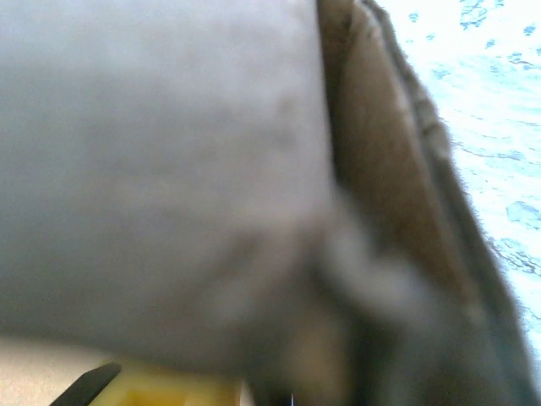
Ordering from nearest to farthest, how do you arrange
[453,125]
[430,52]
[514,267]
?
1. [514,267]
2. [453,125]
3. [430,52]

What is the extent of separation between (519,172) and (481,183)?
3.6 cm

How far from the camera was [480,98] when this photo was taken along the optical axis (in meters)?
0.30

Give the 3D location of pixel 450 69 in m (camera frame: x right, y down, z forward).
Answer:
(0.175, -0.130, 0.319)

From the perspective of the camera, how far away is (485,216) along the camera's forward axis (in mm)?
234

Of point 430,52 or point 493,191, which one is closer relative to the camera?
point 493,191

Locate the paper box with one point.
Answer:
(151, 169)

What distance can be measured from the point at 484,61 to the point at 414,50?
0.07m

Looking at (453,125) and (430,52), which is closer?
(453,125)

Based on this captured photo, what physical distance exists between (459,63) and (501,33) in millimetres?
65

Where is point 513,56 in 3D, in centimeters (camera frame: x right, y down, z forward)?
(24.9, -15.1, 33.6)

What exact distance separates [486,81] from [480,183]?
0.418 feet

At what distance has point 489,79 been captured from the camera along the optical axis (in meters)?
0.31

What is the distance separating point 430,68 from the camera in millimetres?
319

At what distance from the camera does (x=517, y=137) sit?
27.5 cm

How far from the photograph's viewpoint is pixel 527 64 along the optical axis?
328mm

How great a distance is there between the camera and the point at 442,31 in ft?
1.14

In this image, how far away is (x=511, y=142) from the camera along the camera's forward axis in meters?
0.27
